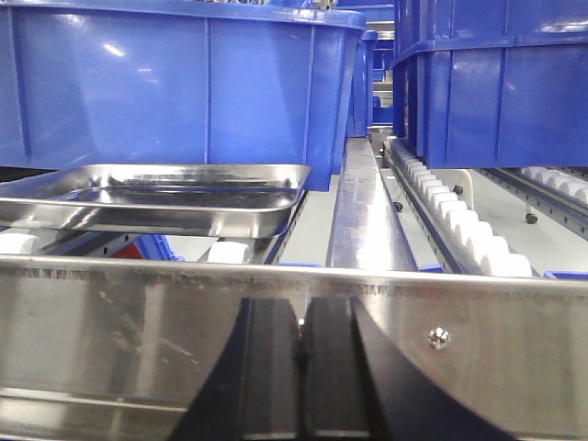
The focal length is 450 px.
In terms of distance to the camera, which is greater: the roller bench @ [459, 225] or the point at [40, 91]? Answer in a sentence.
Answer: Of the roller bench @ [459, 225] and the point at [40, 91], the one with the larger depth is the point at [40, 91].
Is the silver tray @ [157, 197] more distant from the camera than 9.1 inches? (Y/N)
Answer: Y
Check: the point at [487, 407] nearer than 10 inches to camera? (Y/N)
Answer: Y
How far does the point at [544, 175] lie from the point of view of this shot? Answer in a sentence.
Answer: The estimated depth of the point at [544, 175] from the camera is 25.8 inches.
Is it the case that the point at [548, 149] lies farther from the camera than the point at [225, 40]? (Y/N)
Answer: Y
between the point at [44, 424] and the point at [552, 333] which is further from camera
Answer in a sentence.
Answer: In this photo, of the point at [44, 424] and the point at [552, 333], the more distant one is the point at [44, 424].
Measure the straight-line distance from the point at [544, 175] to the roller bench @ [459, 225]. Answer in a sentence.
Answer: Going straight from the point at [544, 175] to the roller bench @ [459, 225] covers 14.5 inches.
How far from the silver tray @ [157, 197] is the point at [487, 407]? Answer in a sentence.
Answer: The estimated distance from the silver tray @ [157, 197] to the point at [487, 407] is 12.5 inches.
